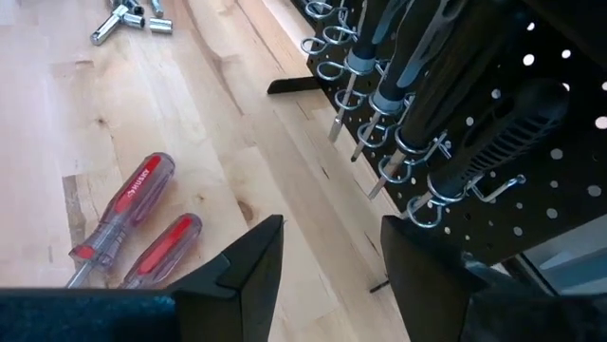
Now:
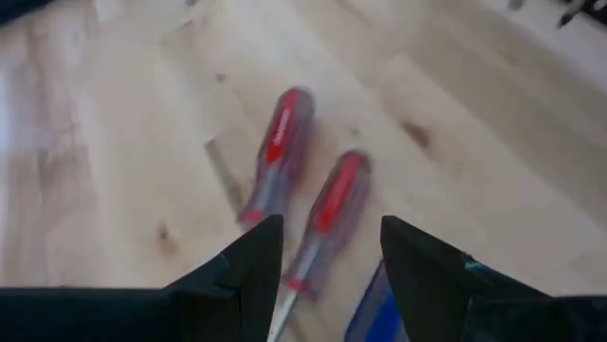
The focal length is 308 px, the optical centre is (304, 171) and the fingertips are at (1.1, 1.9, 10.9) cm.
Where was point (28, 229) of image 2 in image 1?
out of view
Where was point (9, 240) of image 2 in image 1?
out of view
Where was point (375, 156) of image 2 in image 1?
[207, 221]
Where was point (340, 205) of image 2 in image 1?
[165, 256]
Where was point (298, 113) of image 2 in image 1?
[156, 174]
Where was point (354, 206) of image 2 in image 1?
[176, 258]
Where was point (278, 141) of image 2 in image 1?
[131, 193]
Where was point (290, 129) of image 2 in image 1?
[145, 186]
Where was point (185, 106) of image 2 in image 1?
[56, 137]
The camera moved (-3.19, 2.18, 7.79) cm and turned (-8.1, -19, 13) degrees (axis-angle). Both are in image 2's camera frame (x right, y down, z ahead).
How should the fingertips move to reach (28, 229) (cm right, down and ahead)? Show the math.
Match in image 1: out of view, so can't triangulate
Estimated depth ≈ 23.2 cm
Right of the camera ≈ -21.1 cm
Down from the camera ≈ 4.4 cm
Offset = (right, down, depth) - fingertips = (-21.1, 4.4, 23.2) - (1.1, 1.9, 10.9) = (-22.2, 2.5, 12.3) cm
If I closed now, would that point be between the fingertips? no
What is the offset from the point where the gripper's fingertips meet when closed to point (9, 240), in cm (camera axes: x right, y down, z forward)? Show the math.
Match in image 1: out of view, so can't triangulate
Estimated depth ≈ 23.0 cm
Right of the camera ≈ -22.3 cm
Down from the camera ≈ 5.2 cm
Offset = (right, down, depth) - fingertips = (-22.3, 5.2, 23.0) - (1.1, 1.9, 10.9) = (-23.4, 3.3, 12.1) cm
If I closed now, would that point be between the fingertips? no
